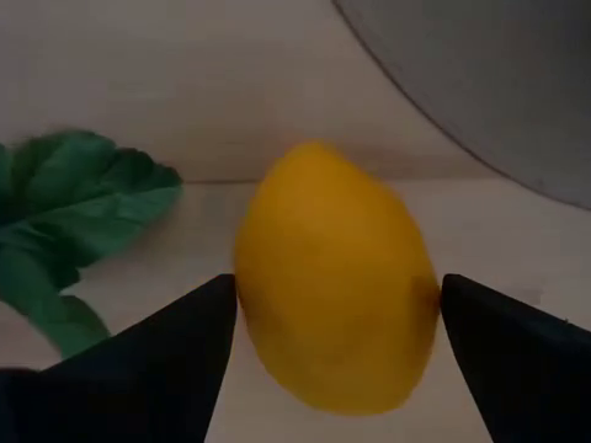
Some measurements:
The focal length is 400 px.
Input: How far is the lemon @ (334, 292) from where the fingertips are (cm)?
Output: Around 1.1 cm
